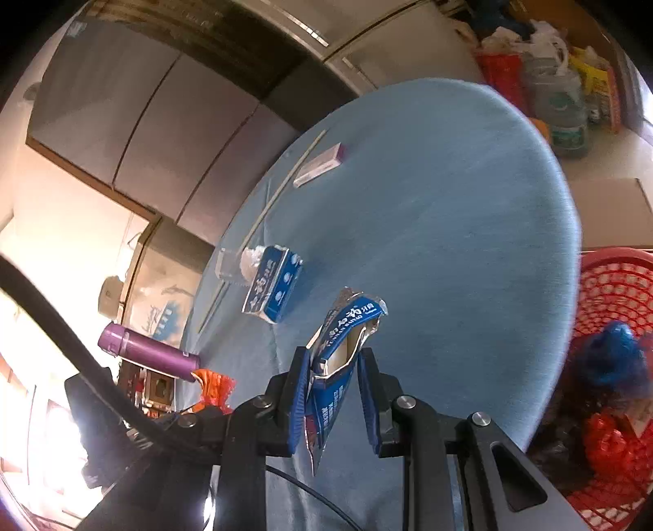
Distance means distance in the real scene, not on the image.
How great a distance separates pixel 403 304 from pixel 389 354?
0.114 ft

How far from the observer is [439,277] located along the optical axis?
15.0 centimetres

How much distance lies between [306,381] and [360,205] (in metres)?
0.197

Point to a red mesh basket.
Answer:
(612,286)

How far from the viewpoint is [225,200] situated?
825 mm

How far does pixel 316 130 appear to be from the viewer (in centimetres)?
54.1

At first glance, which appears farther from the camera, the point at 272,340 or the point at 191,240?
the point at 191,240

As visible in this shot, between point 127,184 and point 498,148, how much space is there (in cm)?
106.9

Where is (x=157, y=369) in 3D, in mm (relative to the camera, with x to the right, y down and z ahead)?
(-356, 169, 407)

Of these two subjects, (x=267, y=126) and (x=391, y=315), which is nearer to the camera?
(x=391, y=315)

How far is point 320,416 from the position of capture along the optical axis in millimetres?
103

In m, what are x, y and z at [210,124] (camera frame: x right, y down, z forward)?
(-0.383, -0.521, 0.612)

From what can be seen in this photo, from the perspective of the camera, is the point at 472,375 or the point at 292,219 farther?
the point at 292,219

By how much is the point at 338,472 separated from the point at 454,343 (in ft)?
0.367

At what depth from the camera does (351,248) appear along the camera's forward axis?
228 millimetres

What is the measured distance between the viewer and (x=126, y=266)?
150.7 centimetres

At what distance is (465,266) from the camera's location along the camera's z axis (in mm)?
138

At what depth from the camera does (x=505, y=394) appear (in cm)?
9.2
